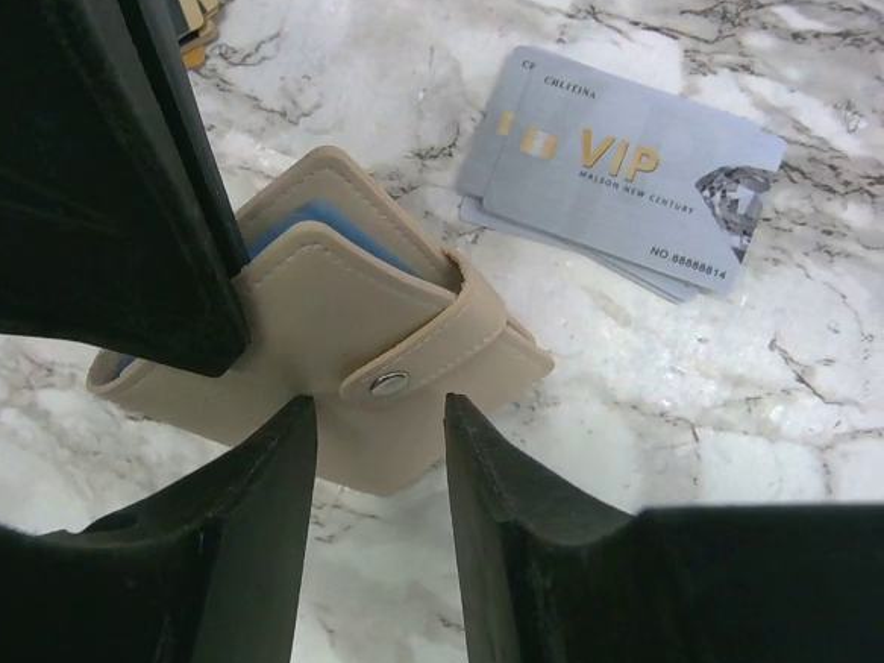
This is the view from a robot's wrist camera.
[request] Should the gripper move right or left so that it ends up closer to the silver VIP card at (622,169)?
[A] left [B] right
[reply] B
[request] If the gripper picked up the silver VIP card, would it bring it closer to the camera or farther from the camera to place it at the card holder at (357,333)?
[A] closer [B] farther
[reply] A
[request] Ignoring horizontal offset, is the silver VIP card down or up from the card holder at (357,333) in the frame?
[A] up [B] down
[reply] A
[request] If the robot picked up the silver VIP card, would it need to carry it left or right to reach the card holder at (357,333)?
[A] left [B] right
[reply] A
